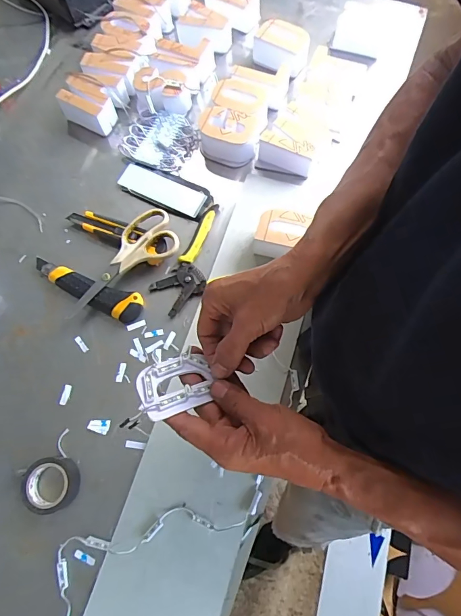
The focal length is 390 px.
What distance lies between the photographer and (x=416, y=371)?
10.75 inches

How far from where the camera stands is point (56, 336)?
0.518 m

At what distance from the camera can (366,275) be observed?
312mm

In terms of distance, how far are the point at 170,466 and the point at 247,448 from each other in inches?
7.47

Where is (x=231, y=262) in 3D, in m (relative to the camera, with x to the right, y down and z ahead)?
(0.001, -0.064, 0.554)

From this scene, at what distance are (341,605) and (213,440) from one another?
3.353 ft

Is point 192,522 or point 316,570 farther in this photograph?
point 316,570

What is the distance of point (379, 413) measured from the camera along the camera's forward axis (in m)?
0.312

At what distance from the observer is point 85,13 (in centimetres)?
67.6

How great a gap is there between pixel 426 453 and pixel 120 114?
64.3 centimetres

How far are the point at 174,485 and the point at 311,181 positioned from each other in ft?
1.512

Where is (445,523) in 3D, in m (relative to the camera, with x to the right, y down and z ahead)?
(0.158, 0.159, 0.289)

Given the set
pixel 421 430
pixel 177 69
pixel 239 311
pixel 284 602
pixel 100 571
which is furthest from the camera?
pixel 284 602

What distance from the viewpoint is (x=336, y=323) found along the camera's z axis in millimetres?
347

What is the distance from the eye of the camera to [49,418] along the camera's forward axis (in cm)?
49.4

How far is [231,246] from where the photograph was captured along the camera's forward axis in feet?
1.852

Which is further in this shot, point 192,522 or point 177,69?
point 177,69

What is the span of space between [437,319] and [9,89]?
745 millimetres

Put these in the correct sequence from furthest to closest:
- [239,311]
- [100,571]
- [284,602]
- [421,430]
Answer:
[284,602]
[100,571]
[239,311]
[421,430]

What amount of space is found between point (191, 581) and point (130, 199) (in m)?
0.504

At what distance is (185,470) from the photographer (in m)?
0.468

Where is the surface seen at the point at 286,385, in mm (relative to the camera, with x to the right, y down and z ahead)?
(71, 97, 491)

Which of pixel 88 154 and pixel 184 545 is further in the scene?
pixel 88 154
